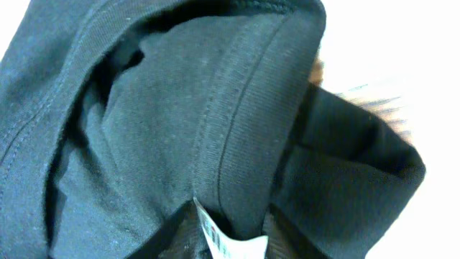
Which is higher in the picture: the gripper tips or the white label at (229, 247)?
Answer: the gripper tips
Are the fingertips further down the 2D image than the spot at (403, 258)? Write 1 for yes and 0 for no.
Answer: 0
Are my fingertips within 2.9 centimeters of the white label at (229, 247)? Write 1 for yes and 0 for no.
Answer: 1
